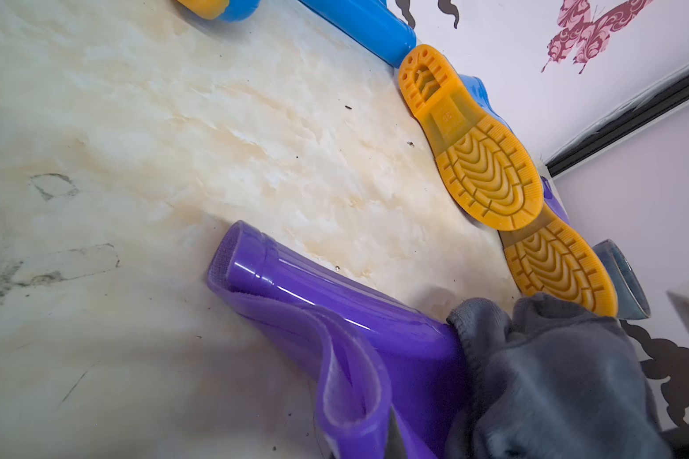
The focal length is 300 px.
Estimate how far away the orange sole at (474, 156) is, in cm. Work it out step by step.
True span ~ 23.6 cm
Edge pixels: (399, 70), (531, 221)
Span in the image = sqrt((531 - 399)**2 + (221 - 70)**2) = 201 px
Depth = focal length * true span / span in the image = 300 * 23.6 / 201 = 35.2 cm
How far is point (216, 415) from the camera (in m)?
0.130
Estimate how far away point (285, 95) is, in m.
0.243
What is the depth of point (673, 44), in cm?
61.8
